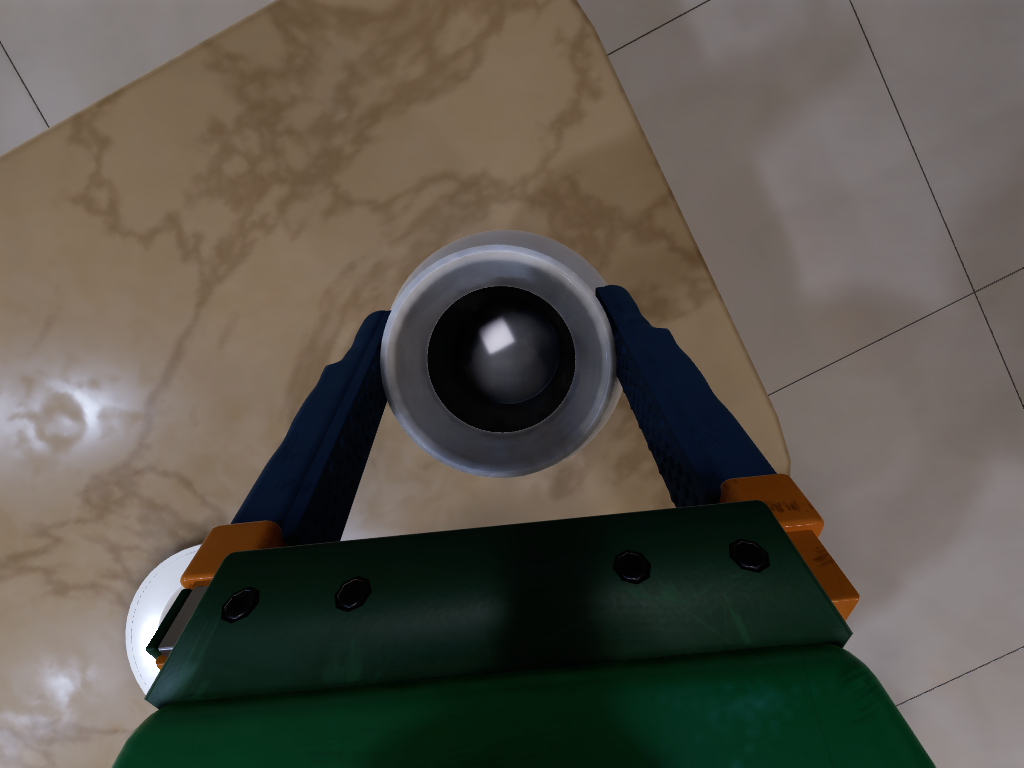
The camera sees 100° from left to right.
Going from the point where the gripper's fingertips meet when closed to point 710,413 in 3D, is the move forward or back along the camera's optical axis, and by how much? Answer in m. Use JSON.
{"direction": "back", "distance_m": 0.072}

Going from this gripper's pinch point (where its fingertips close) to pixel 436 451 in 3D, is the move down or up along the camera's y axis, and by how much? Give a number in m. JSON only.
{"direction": "down", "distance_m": 0.047}

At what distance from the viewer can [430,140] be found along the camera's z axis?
35.6 cm

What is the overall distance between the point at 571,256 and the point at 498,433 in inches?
3.97

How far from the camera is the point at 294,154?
0.36m

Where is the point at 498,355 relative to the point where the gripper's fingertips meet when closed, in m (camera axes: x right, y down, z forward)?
(-0.004, 0.004, 0.151)

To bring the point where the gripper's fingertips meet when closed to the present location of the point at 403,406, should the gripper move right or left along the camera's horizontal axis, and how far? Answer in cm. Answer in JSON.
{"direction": "left", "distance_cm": 2.9}

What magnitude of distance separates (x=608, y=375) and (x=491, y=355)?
18.9 cm

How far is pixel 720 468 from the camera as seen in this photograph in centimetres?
8.1

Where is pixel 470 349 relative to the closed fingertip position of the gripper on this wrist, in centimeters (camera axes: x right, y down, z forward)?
(-2.5, 0.0, 15.1)

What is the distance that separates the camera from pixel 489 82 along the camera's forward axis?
352 mm

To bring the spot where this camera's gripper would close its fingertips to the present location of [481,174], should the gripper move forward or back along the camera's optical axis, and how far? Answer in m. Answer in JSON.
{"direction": "forward", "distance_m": 0.191}

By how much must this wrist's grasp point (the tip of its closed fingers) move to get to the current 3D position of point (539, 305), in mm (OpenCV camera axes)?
(25, -31, 142)

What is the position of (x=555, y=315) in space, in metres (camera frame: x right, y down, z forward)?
(0.031, -0.048, 0.304)

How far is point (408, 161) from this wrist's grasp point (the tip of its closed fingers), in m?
0.26

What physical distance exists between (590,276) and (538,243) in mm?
30

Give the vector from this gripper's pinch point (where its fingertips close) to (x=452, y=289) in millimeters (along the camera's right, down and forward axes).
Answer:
(-15, -7, -19)

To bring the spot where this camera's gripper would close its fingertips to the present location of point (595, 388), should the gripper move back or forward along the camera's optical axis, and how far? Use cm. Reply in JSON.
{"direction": "back", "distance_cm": 2.7}

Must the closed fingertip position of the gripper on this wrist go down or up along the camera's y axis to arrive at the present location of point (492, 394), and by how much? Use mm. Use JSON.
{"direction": "down", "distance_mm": 33}

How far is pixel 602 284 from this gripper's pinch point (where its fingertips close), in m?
0.08
